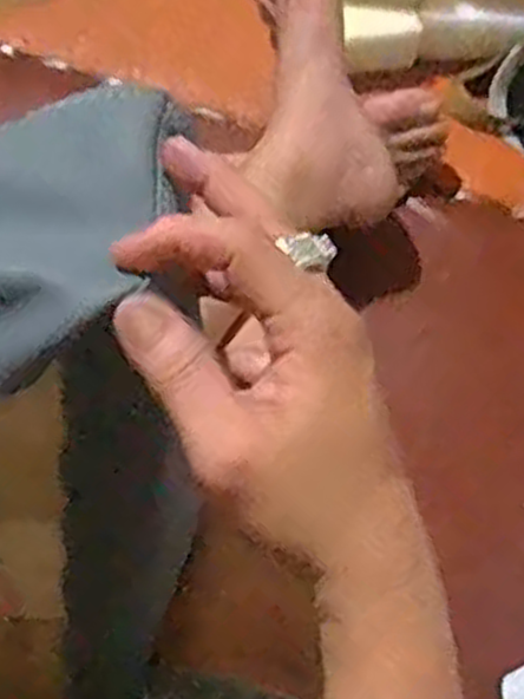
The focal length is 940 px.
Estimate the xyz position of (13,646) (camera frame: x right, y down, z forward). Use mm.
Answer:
(-127, 151, 469)

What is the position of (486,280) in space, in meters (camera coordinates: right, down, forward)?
(0.193, -0.059, 0.819)

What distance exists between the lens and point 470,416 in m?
0.78

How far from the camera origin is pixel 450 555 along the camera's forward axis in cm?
74.0

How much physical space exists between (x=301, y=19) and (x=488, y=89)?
0.21m

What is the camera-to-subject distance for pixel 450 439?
77.8 centimetres

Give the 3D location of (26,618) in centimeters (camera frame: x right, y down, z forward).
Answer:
(-11.5, 13.2, 45.1)

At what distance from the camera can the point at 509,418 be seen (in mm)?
777

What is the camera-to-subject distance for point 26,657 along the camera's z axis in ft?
1.55

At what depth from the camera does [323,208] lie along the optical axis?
0.73m

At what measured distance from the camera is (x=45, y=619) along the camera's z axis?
45.4cm

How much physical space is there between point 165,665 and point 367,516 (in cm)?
24.3

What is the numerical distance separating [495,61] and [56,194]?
0.61 meters

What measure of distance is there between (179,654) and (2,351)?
249 millimetres

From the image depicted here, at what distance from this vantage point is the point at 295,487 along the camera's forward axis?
29.4 cm

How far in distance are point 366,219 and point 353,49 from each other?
7.91 inches

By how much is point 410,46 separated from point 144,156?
0.56m

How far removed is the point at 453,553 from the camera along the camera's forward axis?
74.0 centimetres
